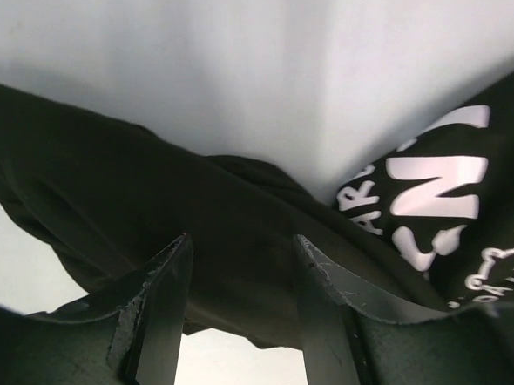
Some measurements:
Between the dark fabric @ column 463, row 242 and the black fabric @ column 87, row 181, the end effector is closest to the black fabric.
